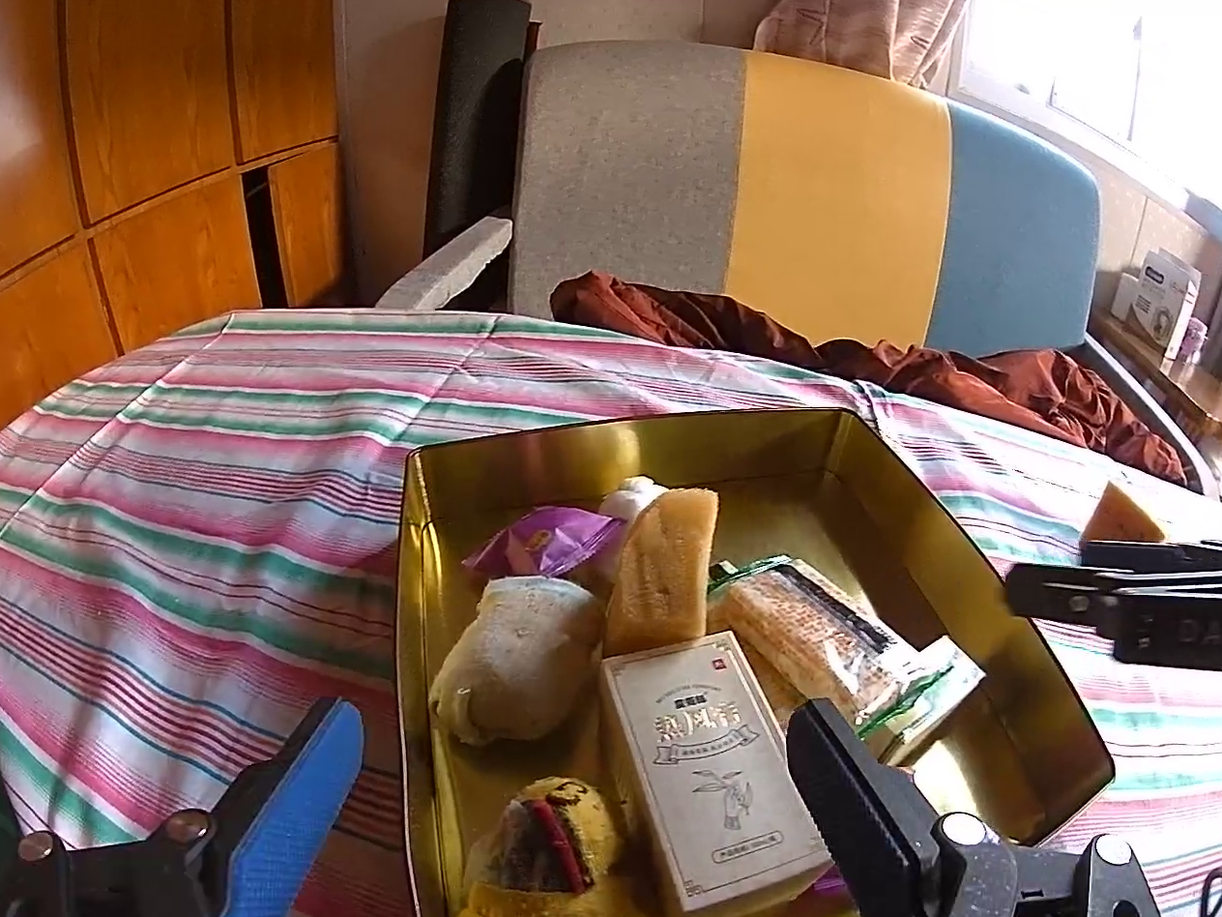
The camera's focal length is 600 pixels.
Does a 2.5 inches opening suffice to grasp the yellow sponge located at (664, 560) across its width? -> Yep.
What's the biggest dimension of the yellow sponge located at (664, 560), in inches? Answer in a sentence. -> The object referred to as the yellow sponge located at (664, 560) is roughly 2.4 inches long.
